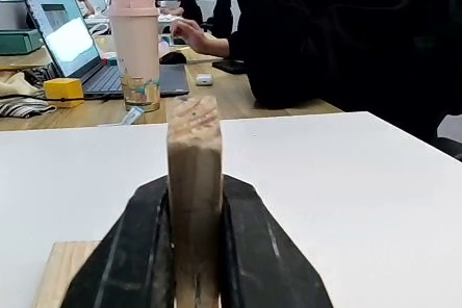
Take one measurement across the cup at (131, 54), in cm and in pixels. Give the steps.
True size ≈ 6.7 cm
Endpoints: (117, 54), (158, 54)
Size in pixels = 158 - 117 = 41 px
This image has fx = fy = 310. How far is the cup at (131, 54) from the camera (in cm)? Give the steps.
Distance = focal length · true size / size in pixels = 310 · 6.7 / 41 = 50.7 cm
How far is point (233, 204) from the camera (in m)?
0.076
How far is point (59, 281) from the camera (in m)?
0.176
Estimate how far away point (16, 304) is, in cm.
17.1
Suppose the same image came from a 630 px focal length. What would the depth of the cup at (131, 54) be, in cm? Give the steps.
Distance = focal length · true size / size in pixels = 630 · 6.7 / 41 = 103.0 cm
